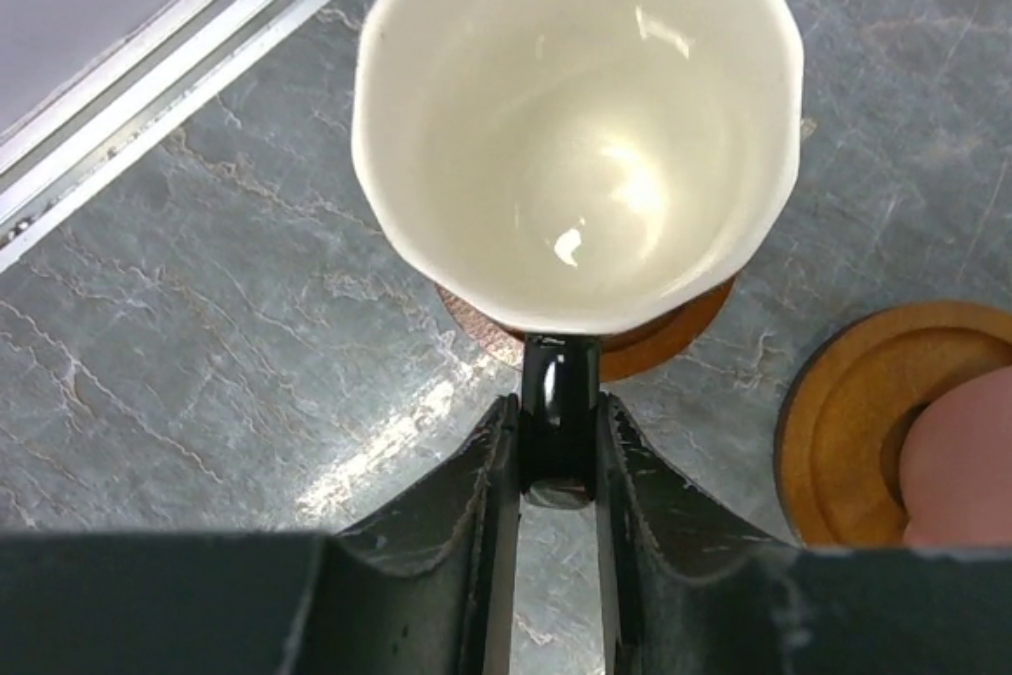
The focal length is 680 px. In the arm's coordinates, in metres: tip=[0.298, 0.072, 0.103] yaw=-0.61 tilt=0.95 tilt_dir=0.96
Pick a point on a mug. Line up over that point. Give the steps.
Mug: pixel (581, 75)
Spot straight below the gripper: (557, 419)
Error right in the picture ≈ 0.006 m
Error up in the picture ≈ 0.075 m
Picture right, in the arm's axes = (cos(yaw), sin(yaw)) = (cos(-0.61), sin(-0.61)) = (0.820, -0.573)
Picture up, in the arm's axes = (-sin(yaw), cos(yaw)) = (0.573, 0.820)
Move = error right × picture right + error up × picture up = 0.006 × (0.820, -0.573) + 0.075 × (0.573, 0.820) = (0.048, 0.058) m
Target = tip + move = (0.298, 0.072) + (0.048, 0.058) = (0.346, 0.130) m
Length of the move = √(0.048² + 0.058²) = 0.075 m
Lined up to begin with (within 0.02 m)? 0.075 ≥ 0.02, so no
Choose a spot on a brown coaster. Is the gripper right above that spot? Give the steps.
Brown coaster: pixel (859, 392)
Spot straight below the gripper: (557, 419)
Error right in the picture ≈ 0.101 m
Error up in the picture ≈ 0.004 m
Picture right, in the arm's axes = (cos(yaw), sin(yaw)) = (cos(-0.61), sin(-0.61)) = (0.820, -0.573)
Picture up, in the arm's axes = (-sin(yaw), cos(yaw)) = (0.573, 0.820)
Move = error right × picture right + error up × picture up = 0.101 × (0.820, -0.573) + 0.004 × (0.573, 0.820) = (0.085, -0.055) m
Target = tip + move = (0.298, 0.072) + (0.085, -0.055) = (0.383, 0.017) m
Length of the move = √(0.085² + (-0.055)²) = 0.101 m
Lined up (within 0.02 m)? 0.101 ≥ 0.02, so no
